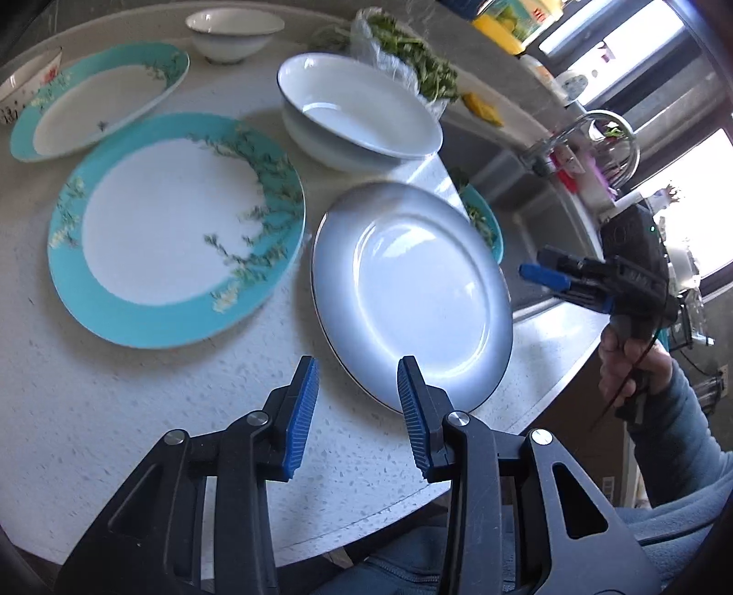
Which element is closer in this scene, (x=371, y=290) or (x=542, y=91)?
(x=371, y=290)

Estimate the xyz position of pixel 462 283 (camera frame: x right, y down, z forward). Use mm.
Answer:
(86, -14, 228)

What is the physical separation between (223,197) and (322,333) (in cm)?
11.4

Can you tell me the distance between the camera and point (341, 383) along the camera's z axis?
0.17 m

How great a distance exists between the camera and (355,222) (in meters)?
0.20

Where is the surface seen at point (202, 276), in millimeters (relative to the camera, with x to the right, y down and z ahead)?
(-91, -14, 145)

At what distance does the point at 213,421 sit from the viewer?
0.13 m

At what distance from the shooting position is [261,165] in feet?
0.60

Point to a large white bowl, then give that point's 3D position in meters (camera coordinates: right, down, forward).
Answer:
(358, 114), at (-0.002, -0.196, 0.251)

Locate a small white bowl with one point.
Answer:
(233,32)

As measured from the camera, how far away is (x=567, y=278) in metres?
0.22

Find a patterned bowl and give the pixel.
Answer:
(27,87)

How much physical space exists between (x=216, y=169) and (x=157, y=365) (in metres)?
0.14

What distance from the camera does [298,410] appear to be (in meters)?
0.08

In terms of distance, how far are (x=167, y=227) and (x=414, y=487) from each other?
238 mm

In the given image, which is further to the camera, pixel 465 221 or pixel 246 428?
pixel 465 221

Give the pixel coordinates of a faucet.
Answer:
(634, 145)

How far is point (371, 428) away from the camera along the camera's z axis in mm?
167

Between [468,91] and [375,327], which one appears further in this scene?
[468,91]

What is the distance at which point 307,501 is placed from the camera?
131 millimetres

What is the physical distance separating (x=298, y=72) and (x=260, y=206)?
0.16 metres
